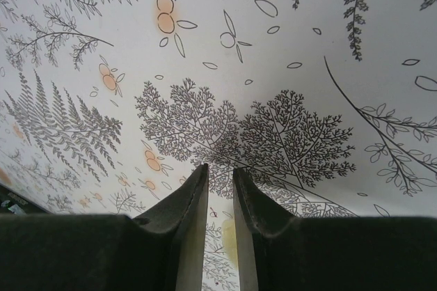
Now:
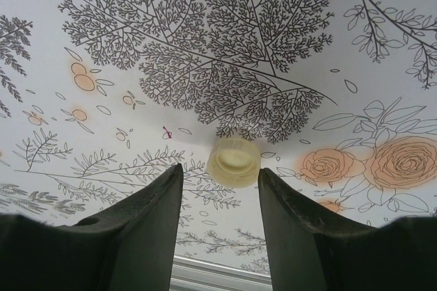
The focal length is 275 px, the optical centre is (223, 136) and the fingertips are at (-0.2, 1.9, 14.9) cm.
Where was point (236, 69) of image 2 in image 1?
[267, 177]
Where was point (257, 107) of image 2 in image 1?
[289, 210]
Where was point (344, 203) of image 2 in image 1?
out of view
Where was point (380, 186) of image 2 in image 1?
out of view
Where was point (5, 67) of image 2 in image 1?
[106, 146]
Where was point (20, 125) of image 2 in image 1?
[113, 183]
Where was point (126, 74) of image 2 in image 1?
[181, 164]
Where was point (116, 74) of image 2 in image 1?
[174, 163]
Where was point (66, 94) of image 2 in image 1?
[141, 169]
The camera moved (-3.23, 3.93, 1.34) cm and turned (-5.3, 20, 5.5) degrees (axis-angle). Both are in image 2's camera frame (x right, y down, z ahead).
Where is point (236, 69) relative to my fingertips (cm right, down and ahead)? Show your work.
In image 1: (267, 177)
Lens distortion: small
Corrected for the turn = (267, 177) rotated by (5.3, -20, -5.5) degrees = (173, 151)
Parallax in y = 151 - 69 = 82 px
Pixels from centre = 151 - 136 = 15 px
Depth = (focal length × move down - pixels from centre × move ahead) / parallax = (275 × 3.93 - 15 × 1.34) / 82 = (1080.75 - 20.1) / 82 = 1060.65 / 82 = 12.9 cm
Right of the camera = (x - centre x) × depth / focal length = (236 - 223) × 12.9 / 275 = 0.6 cm
Down from the camera = (y - centre y) × depth / focal length = (69 - 136) × 12.9 / 275 = -3.1 cm
Offset = (right, down, depth) - fingertips = (0.6, -3.1, 12.9) - (-0.2, 1.9, 14.9) = (0.8, -5.0, -2.0) cm
Between the fingers? no
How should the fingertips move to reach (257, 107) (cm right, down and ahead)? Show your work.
In image 1: (289, 210)
Lens distortion: small
Corrected for the turn = (289, 210) rotated by (5.3, -20, -5.5) degrees = (197, 180)
Parallax in y = 180 - 107 = 73 px
Pixels from centre = 180 - 136 = 44 px
Depth = (focal length × move down - pixels from centre × move ahead) / parallax = (275 × 3.93 - 44 × 1.34) / 73 = (1080.75 - 58.96) / 73 = 1021.79 / 73 = 14.0 cm
Right of the camera = (x - centre x) × depth / focal length = (257 - 223) × 14.0 / 275 = 1.7 cm
Down from the camera = (y - centre y) × depth / focal length = (107 - 136) × 14.0 / 275 = -1.5 cm
Offset = (right, down, depth) - fingertips = (1.7, -1.5, 14.0) - (-0.2, 1.9, 14.9) = (1.9, -3.4, -0.9) cm
Between the fingers? no
